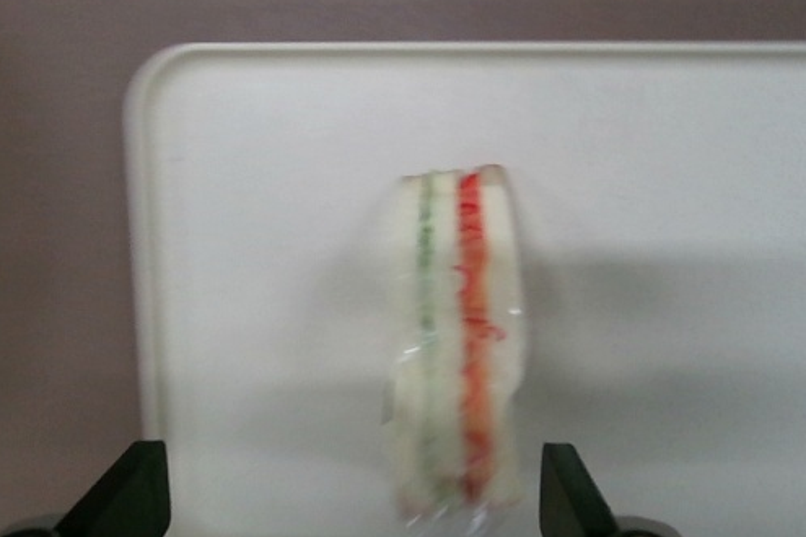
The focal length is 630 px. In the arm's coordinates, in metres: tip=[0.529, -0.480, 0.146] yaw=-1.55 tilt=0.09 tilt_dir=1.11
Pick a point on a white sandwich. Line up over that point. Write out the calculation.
White sandwich: at (455, 347)
Going straight down, the gripper lands at: (394, 344)
Offset right in the image ≈ 0.025 m
Offset up in the image ≈ 0.000 m
Image right, in the arm's axes = (cos(yaw), sin(yaw)) = (cos(-1.55), sin(-1.55)) = (0.021, -1.000)
Image up, in the arm's axes = (-sin(yaw), cos(yaw)) = (1.000, 0.021)
Move = offset right * image right + offset up * image up = 0.025 * (0.021, -1.000) + 0.000 * (1.000, 0.021) = (0.001, -0.025) m
Goal = tip + move = (0.529, -0.480) + (0.001, -0.025) = (0.530, -0.505) m
Distance to move = sqrt(0.001^2 + (-0.025)^2) = 0.025 m
Lined up before moving (within 0.02 m)? 0.025 >= 0.02, so no
